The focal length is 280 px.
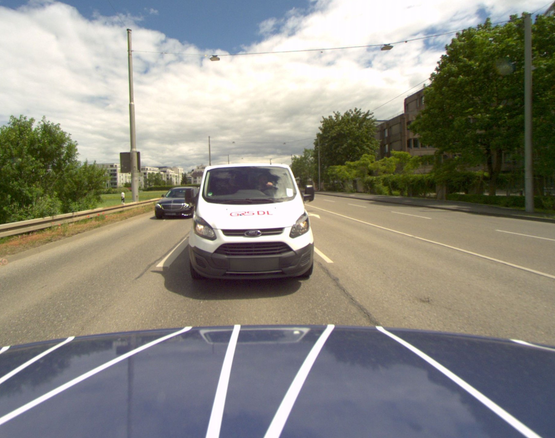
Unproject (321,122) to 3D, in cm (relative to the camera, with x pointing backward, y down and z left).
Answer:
(-5210, -1825, -797)

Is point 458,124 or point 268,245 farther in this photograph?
point 458,124

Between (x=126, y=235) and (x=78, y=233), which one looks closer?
(x=78, y=233)

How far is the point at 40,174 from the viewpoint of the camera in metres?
7.16

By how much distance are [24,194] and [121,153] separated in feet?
29.1

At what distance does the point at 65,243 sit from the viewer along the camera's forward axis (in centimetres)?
709

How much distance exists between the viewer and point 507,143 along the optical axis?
18.0 m

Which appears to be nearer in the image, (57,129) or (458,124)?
(57,129)

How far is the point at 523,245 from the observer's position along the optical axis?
8169 millimetres

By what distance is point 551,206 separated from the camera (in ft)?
57.1

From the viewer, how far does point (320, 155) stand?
50838 mm

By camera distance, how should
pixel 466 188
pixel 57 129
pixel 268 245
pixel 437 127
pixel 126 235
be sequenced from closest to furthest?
pixel 268 245 < pixel 57 129 < pixel 126 235 < pixel 437 127 < pixel 466 188

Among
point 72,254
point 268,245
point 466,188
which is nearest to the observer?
point 268,245

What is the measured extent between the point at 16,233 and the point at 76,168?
2893mm

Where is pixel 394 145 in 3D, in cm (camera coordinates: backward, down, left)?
(-5350, -1374, -2106)

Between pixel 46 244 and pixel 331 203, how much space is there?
1957 centimetres

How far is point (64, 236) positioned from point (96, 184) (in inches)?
156

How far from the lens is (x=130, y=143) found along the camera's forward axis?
47.9 feet

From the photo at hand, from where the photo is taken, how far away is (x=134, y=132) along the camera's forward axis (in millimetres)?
14594

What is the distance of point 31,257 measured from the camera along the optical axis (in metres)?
5.79

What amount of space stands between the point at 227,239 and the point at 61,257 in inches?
207

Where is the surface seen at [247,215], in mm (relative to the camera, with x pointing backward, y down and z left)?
(-4071, -59, 463)

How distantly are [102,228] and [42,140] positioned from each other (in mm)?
3472
